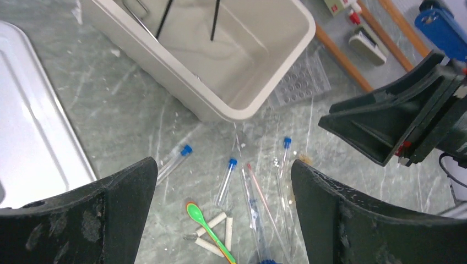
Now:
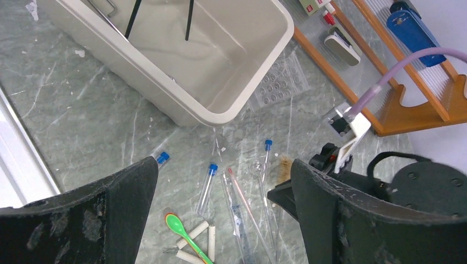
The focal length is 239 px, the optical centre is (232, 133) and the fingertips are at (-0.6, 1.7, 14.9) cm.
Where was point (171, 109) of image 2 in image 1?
[195, 105]
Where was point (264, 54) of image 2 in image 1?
[285, 53]
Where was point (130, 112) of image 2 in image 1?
[158, 107]
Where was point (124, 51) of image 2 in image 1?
[154, 50]
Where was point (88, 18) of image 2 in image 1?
[125, 22]
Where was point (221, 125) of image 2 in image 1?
[241, 121]
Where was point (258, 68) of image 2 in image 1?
[279, 67]
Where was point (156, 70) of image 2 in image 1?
[182, 68]
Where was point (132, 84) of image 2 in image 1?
[161, 81]
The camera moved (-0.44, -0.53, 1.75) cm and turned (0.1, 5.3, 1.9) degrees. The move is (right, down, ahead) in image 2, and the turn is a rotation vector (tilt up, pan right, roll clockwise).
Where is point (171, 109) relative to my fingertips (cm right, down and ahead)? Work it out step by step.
In image 1: (195, 105)
Lens distortion: small
With the camera's turn undone = (195, 105) rotated by (-0.1, -5.3, -1.9) degrees = (171, 107)
Parallax in y = 107 - 109 = -2 px, too small to triangulate
Estimated depth ≈ 32.6 cm
Right of the camera = (x - centre x) * depth / focal length = (171 - 232) * 32.6 / 239 = -8.3 cm
Down from the camera = (y - centre y) * depth / focal length = (109 - 133) * 32.6 / 239 = -3.3 cm
From the fingertips = (right, down, depth) - fingertips = (-8.3, -3.3, 32.6) - (-0.6, 1.7, 14.9) = (-7.7, -5.0, 17.7) cm
Is that point where the fingertips would close? no
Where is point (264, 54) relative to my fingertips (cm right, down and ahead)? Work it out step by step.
In image 1: (285, 53)
Lens distortion: small
With the camera's turn undone = (285, 53) rotated by (-0.1, -5.3, -1.9) degrees = (260, 53)
Parallax in x = 260 - 264 = -4 px, too small to triangulate
Estimated depth ≈ 33.7 cm
Right of the camera ≈ 4.4 cm
Down from the camera ≈ -11.3 cm
From the fingertips = (right, down, depth) - fingertips = (4.4, -11.3, 33.7) - (-0.6, 1.7, 14.9) = (5.0, -13.0, 18.8) cm
Is that point where the fingertips would close? no
